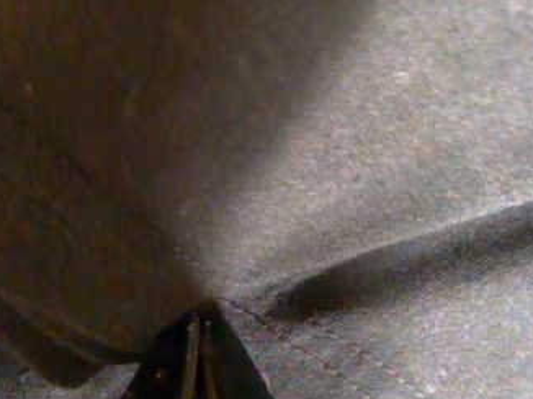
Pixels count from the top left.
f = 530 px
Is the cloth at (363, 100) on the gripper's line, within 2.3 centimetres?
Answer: no
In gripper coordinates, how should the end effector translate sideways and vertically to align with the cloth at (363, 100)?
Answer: 1.1 inches right, 1.6 inches up
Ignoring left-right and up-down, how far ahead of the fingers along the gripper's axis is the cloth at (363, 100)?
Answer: around 0.6 inches
